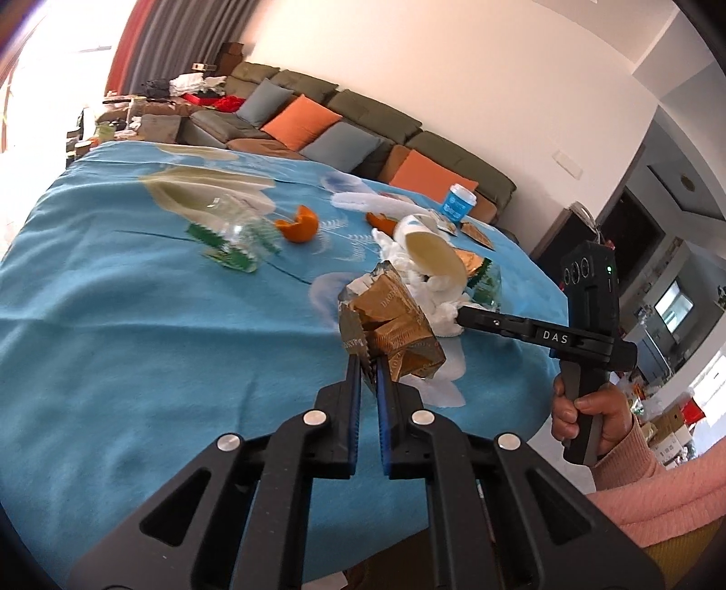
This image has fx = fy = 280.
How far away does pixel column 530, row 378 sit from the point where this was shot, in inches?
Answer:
Roughly 9.6 inches from the viewpoint.
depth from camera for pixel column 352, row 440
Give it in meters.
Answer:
0.072 meters.
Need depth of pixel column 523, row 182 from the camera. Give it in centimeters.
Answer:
It's roughly 146.4 centimeters from the lens.
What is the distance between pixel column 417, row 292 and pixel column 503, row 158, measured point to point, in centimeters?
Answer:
It comes to 170.8 centimeters.
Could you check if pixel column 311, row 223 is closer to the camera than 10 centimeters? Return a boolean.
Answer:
False
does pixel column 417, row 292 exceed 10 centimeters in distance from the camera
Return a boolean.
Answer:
True
